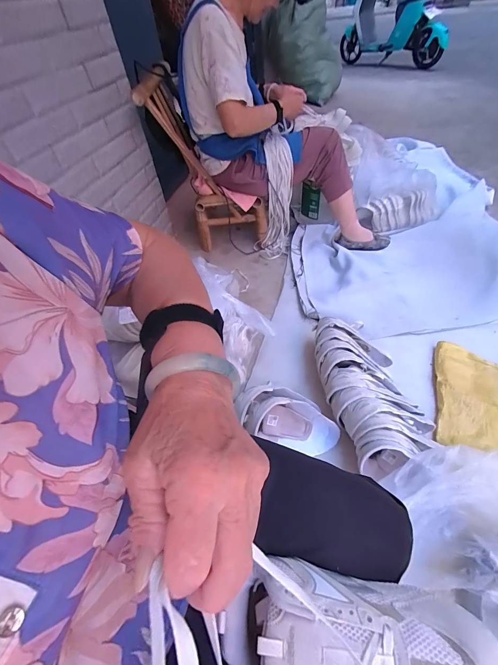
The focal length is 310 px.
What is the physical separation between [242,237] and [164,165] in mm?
477

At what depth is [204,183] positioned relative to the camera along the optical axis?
3.927ft

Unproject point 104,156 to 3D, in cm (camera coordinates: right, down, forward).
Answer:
(-46.1, -56.5, 99.4)

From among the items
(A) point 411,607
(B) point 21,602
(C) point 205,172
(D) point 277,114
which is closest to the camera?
(B) point 21,602

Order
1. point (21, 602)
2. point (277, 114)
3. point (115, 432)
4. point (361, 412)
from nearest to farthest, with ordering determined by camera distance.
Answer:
1. point (21, 602)
2. point (115, 432)
3. point (361, 412)
4. point (277, 114)

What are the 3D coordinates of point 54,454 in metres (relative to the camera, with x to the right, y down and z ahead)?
(-0.125, 0.078, 0.201)

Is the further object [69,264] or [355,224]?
[355,224]

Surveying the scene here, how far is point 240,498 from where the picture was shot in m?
0.154

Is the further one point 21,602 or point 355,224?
point 355,224

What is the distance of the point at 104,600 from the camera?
9.14 inches

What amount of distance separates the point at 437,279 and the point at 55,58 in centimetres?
130.4

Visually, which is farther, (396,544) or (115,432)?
(396,544)

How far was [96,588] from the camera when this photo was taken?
0.761 ft

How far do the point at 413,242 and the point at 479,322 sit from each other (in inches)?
16.91

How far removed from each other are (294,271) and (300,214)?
408mm

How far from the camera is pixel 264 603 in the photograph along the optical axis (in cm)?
31.8

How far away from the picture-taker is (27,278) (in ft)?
0.612

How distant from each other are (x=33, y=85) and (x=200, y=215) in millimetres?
624

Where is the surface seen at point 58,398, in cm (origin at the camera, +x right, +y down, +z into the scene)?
(-12.3, 4.2, 20.2)

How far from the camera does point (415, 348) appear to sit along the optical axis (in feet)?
3.198

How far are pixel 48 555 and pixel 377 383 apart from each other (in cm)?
75.6

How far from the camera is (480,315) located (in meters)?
1.032

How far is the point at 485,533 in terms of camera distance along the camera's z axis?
0.557m
